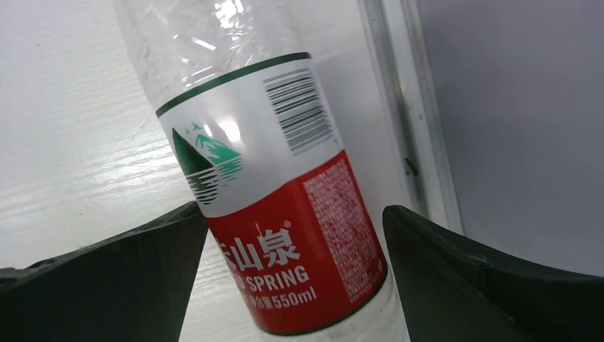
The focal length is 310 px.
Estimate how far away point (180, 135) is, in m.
0.10
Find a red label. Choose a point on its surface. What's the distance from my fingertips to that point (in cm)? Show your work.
Where the fingertips would meet: pixel (294, 207), depth ≈ 14.9 cm
Red label: pixel (298, 244), depth ≈ 10.1 cm
Ahead = object depth - fingertip depth = 10.1 - 14.9 = -4.8 cm
Right of the fingertips ≈ 0.2 cm
Down from the fingertips ≈ 0.6 cm
Distance = √(ahead² + right² + down²) = √((-4.8)² + 0.2² + 0.6²) = 4.8 cm
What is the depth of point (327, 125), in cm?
10.4
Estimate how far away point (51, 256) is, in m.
0.16
